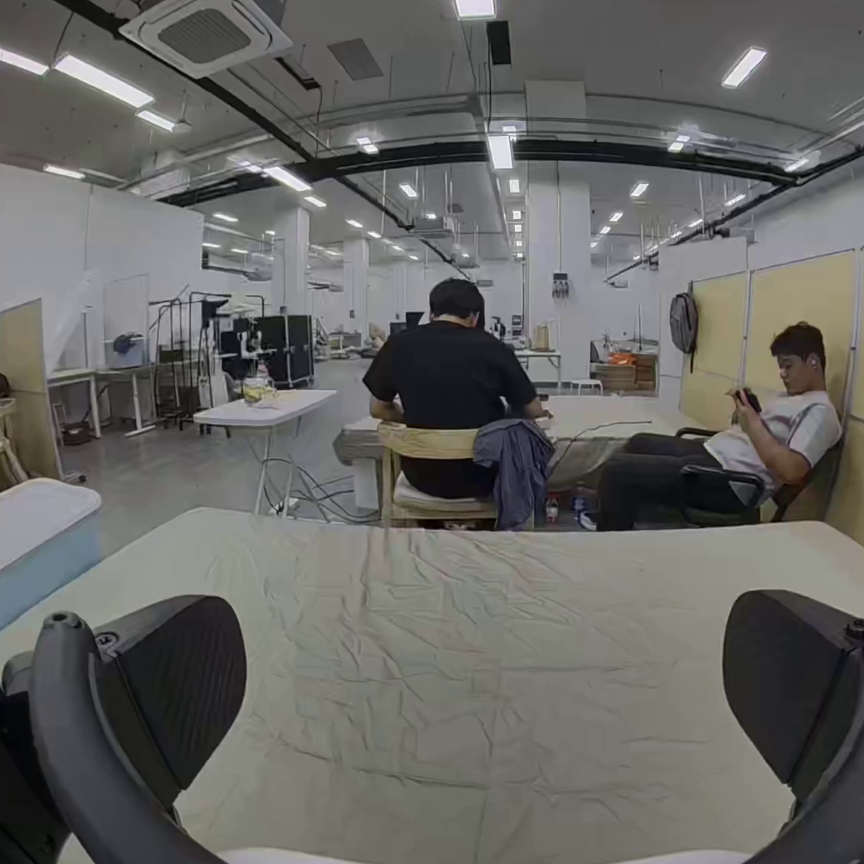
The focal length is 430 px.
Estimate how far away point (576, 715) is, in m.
0.502
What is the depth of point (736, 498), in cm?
133.6
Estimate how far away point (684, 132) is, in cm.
578.6
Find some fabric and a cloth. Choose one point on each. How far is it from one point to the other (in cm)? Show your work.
Fabric: at (643, 474), depth ≈ 146.8 cm
Cloth: at (517, 450), depth ≈ 135.4 cm
Gap across the image ≈ 48.1 cm
Depth gap = 146.8 − 135.4 = 11.4 cm
Total distance = √(gap across the image² + depth gap²) = √(48.1² + 11.4²) = 49.4 cm
